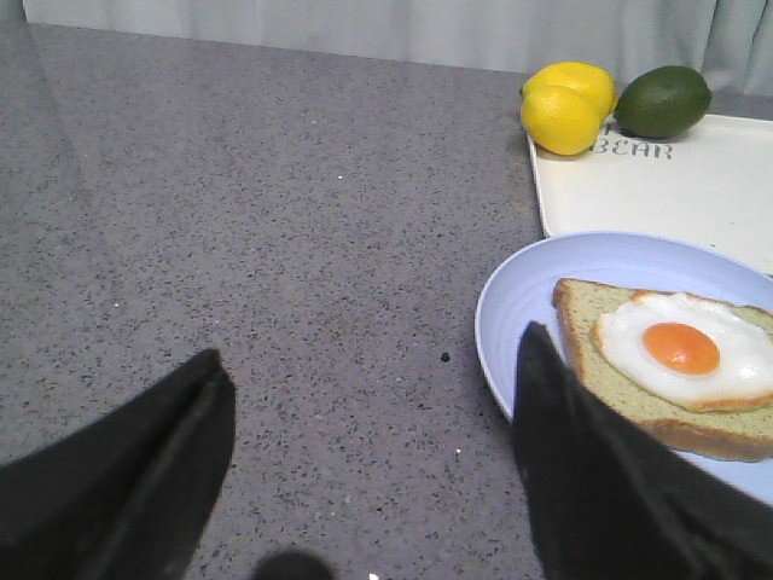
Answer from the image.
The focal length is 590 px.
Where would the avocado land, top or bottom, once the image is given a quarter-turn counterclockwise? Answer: Top
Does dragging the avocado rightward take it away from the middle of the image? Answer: Yes
